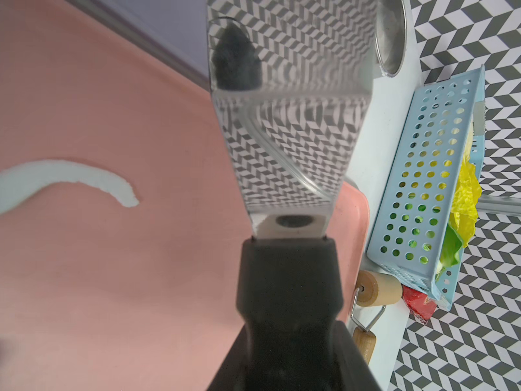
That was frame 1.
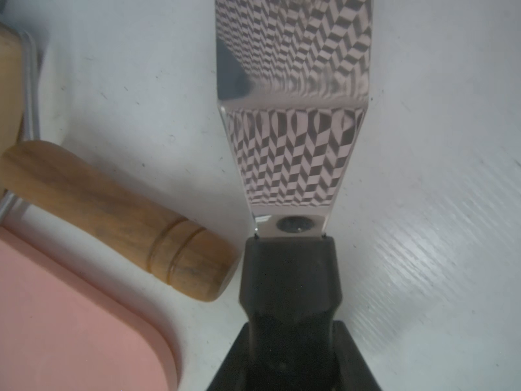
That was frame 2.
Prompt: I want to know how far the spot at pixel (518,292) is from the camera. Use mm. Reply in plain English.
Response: Depth: 80 millimetres.

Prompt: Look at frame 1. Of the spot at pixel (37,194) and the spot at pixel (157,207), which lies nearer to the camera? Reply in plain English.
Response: That would be the spot at pixel (37,194).

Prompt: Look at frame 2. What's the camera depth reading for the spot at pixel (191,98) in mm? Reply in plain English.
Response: Estimated at 109 millimetres.

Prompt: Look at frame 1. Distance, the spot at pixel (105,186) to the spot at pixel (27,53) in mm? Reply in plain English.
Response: Close to 52 millimetres.

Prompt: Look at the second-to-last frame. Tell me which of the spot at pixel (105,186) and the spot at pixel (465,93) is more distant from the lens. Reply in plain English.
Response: The spot at pixel (465,93) sits farther back.

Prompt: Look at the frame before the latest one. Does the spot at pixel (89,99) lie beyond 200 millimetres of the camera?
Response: no

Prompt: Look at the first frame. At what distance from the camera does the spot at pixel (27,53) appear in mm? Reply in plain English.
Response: It's about 91 millimetres away.

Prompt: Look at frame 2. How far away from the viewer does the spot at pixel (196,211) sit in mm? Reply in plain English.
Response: Depth: 113 millimetres.

